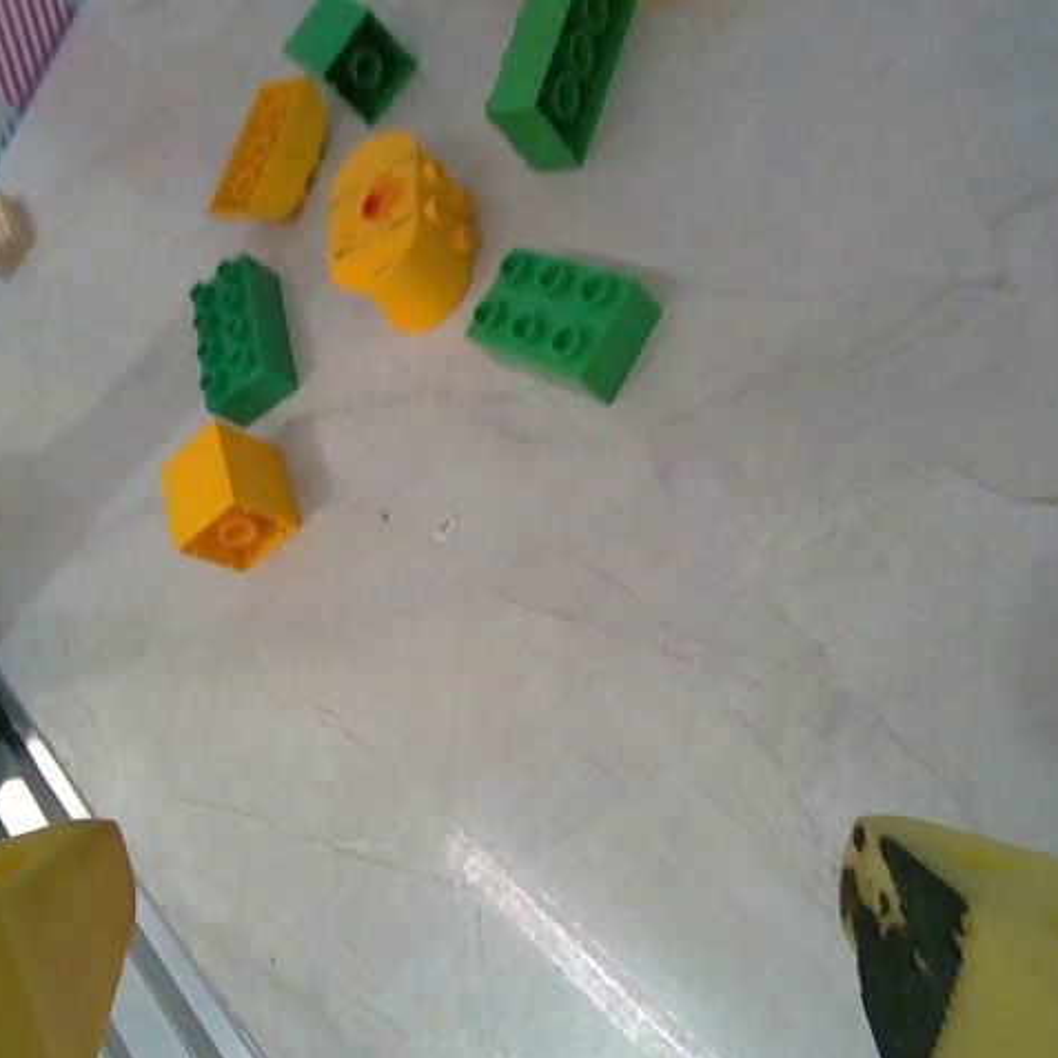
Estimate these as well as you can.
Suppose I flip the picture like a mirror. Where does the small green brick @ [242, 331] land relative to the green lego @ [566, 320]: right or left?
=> right
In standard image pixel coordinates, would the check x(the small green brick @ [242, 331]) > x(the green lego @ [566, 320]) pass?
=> no
